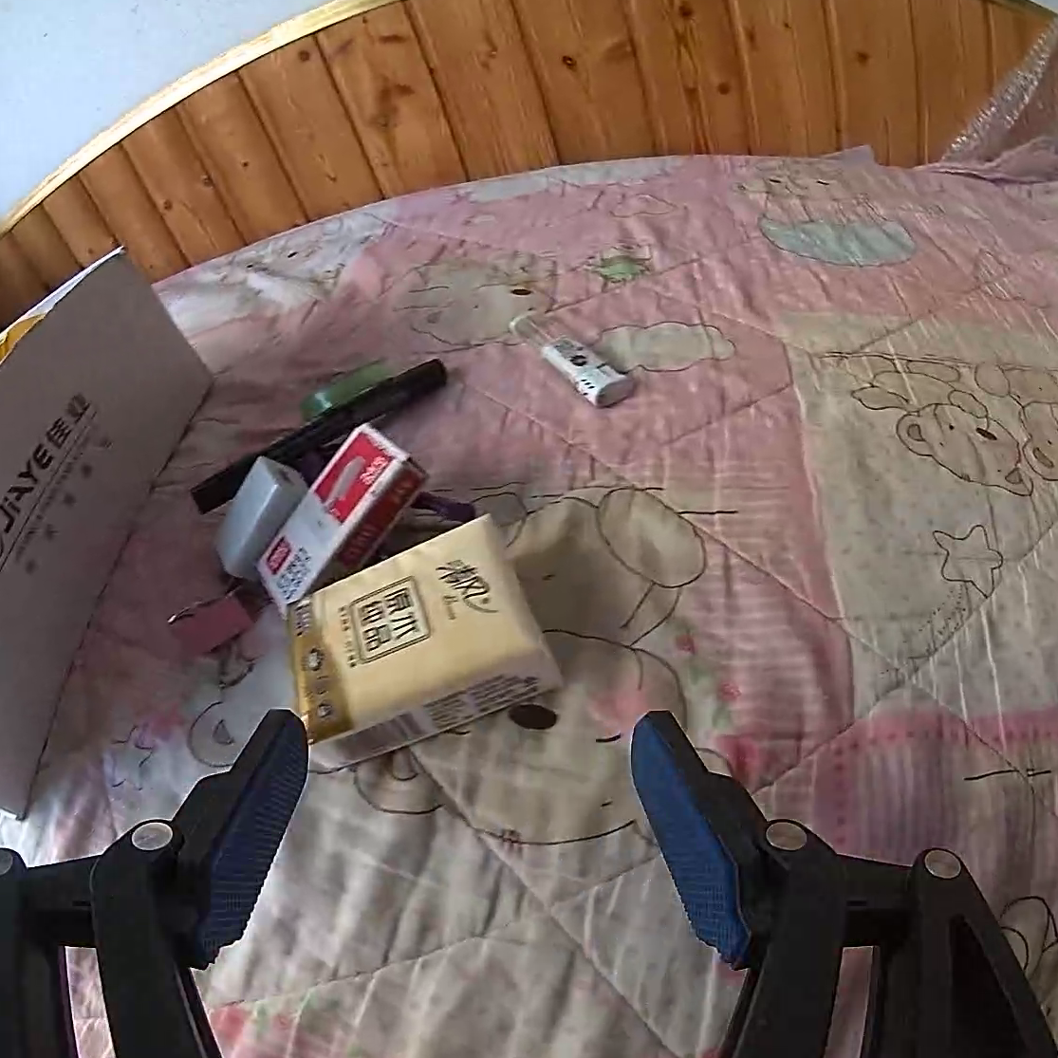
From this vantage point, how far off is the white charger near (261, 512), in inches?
~7.6 in
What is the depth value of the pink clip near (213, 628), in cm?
~19.4 cm
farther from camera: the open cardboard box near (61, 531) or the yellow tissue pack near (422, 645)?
The open cardboard box
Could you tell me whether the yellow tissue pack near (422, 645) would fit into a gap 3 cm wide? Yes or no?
No
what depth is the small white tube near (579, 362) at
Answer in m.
~0.218 m
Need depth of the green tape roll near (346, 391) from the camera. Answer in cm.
~25.0 cm
